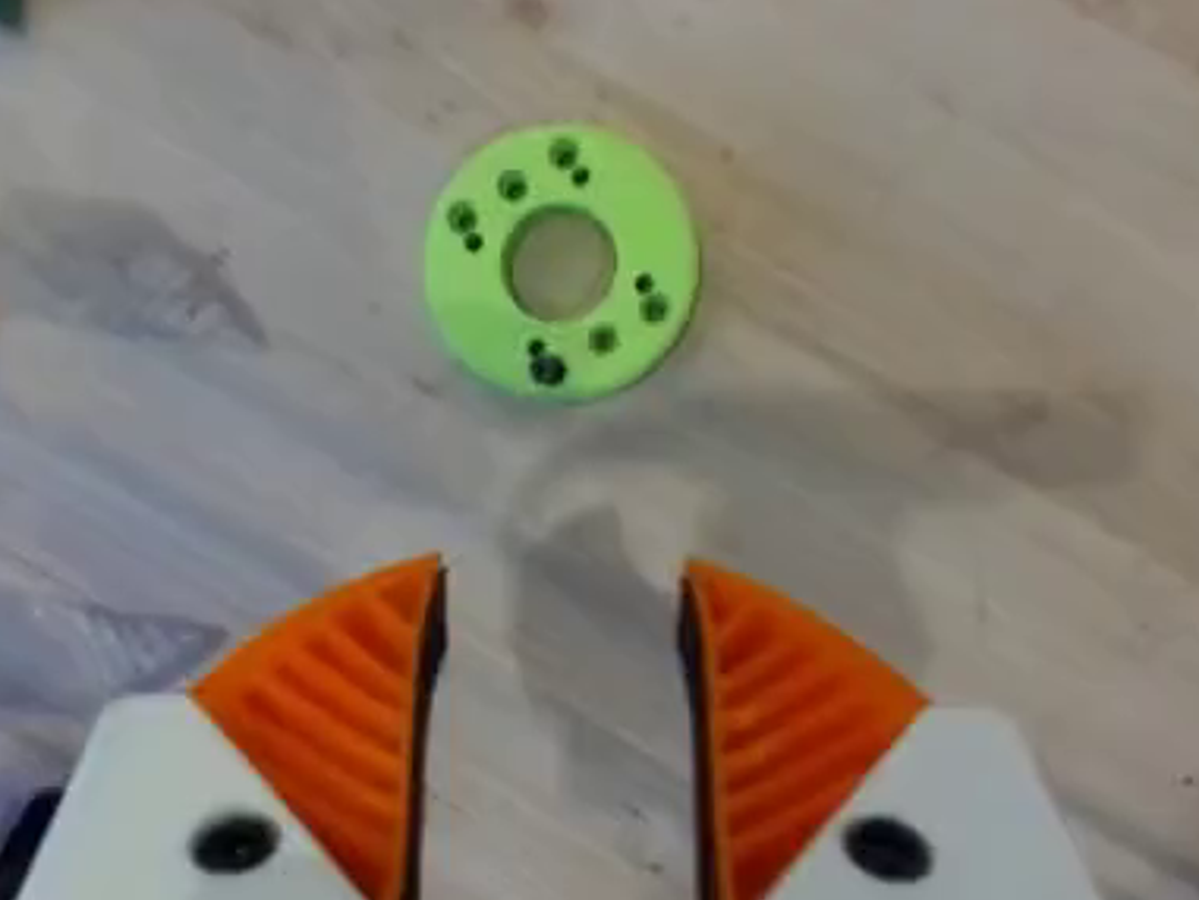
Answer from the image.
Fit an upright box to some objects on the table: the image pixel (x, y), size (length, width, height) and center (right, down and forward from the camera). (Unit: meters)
green ring: [517, 174], [0.086, 0.086, 0.020], [-0.012, -0.060, 0.386] m

